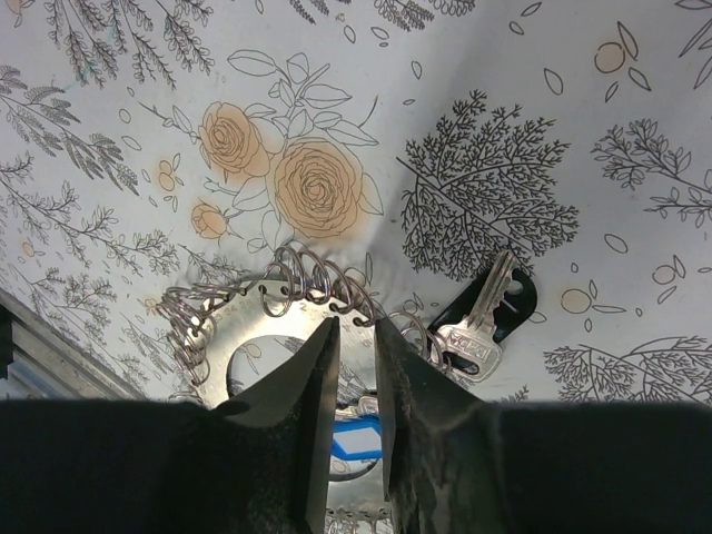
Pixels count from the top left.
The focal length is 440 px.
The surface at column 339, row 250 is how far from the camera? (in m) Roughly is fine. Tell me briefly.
The estimated depth of the surface at column 339, row 250 from the camera is 0.17 m.

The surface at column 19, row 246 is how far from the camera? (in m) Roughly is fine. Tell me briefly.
The estimated depth of the surface at column 19, row 246 from the camera is 0.26 m.

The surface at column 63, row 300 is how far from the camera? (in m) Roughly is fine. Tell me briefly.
The estimated depth of the surface at column 63, row 300 from the camera is 0.26 m.

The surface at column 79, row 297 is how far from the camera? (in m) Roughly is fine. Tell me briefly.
The estimated depth of the surface at column 79, row 297 from the camera is 0.25 m.

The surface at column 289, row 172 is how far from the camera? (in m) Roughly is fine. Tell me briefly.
The estimated depth of the surface at column 289, row 172 from the camera is 0.17 m.

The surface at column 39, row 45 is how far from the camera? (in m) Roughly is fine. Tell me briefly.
The estimated depth of the surface at column 39, row 45 from the camera is 0.19 m.

